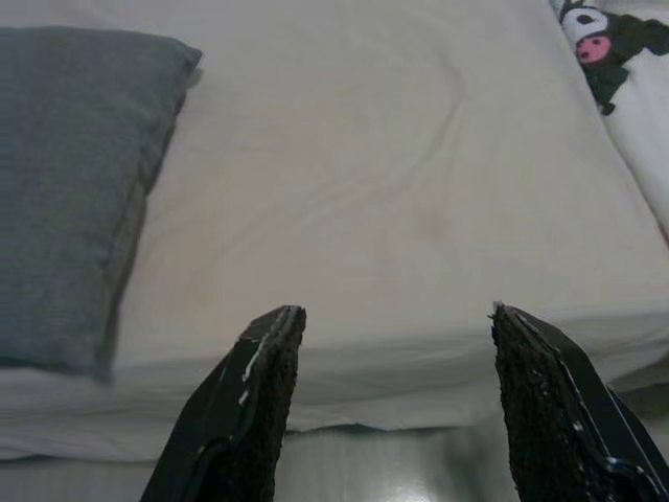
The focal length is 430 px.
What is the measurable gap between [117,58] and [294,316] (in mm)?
475

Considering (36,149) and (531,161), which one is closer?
(36,149)

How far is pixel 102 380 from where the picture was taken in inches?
15.91

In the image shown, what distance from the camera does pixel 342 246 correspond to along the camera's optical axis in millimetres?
459

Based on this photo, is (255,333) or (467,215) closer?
(255,333)

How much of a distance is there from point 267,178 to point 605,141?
0.420m

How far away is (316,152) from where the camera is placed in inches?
20.33

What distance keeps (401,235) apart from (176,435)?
0.412 m

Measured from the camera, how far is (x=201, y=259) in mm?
442

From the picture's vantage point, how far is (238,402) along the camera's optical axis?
0.074 metres

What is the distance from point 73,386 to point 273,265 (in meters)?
0.224

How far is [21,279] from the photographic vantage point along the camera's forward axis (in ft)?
1.127

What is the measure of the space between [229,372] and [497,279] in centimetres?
41.1

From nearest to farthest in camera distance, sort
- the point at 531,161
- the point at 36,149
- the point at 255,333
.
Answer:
the point at 255,333 < the point at 36,149 < the point at 531,161

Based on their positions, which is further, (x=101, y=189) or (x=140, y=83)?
(x=140, y=83)

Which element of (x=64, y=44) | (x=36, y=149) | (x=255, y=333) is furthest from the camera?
(x=64, y=44)

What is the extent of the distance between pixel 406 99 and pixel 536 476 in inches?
21.51

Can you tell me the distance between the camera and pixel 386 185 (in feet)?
1.633

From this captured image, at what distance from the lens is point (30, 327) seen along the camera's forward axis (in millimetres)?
339

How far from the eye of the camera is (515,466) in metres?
0.089

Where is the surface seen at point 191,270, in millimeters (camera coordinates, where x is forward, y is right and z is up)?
(436, -154, -17)

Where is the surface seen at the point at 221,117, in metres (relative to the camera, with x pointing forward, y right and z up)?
(0.533, -0.153, 0.172)

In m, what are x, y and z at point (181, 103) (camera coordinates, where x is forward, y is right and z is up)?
(0.538, -0.205, 0.193)
